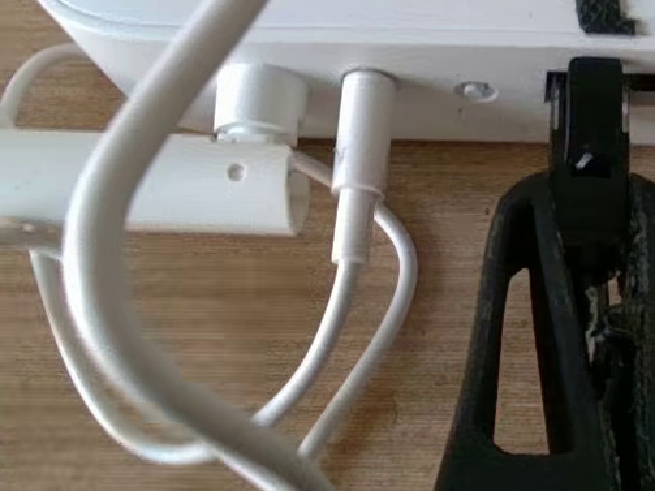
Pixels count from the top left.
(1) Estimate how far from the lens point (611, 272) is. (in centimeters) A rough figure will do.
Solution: Roughly 11 cm from the viewpoint.
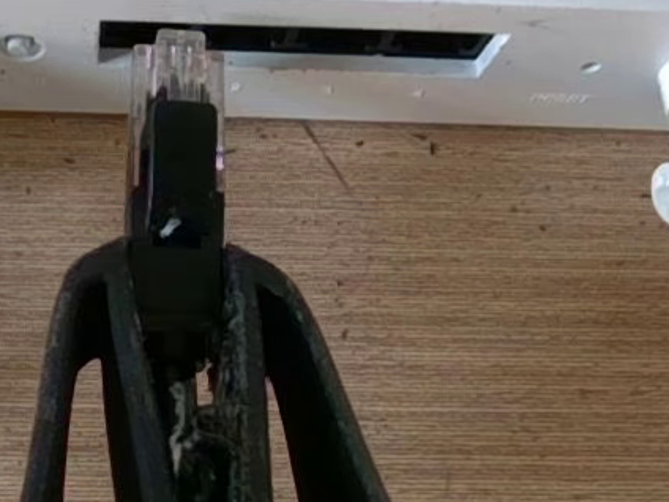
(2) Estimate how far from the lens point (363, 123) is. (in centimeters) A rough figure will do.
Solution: Roughly 17 cm from the viewpoint.
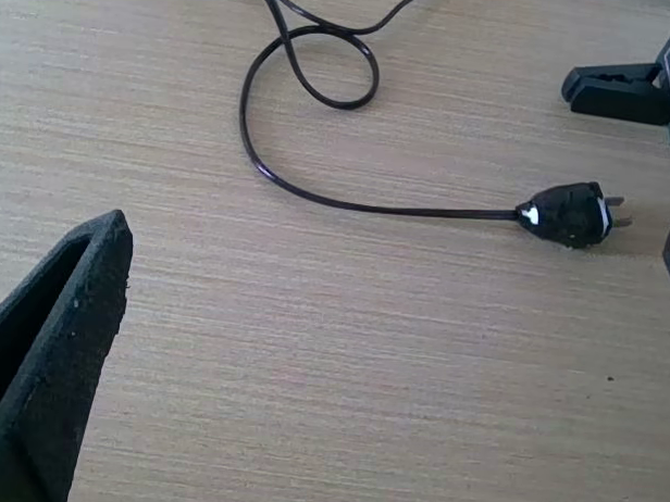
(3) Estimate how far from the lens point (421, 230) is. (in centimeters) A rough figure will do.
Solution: Roughly 36 cm from the viewpoint.
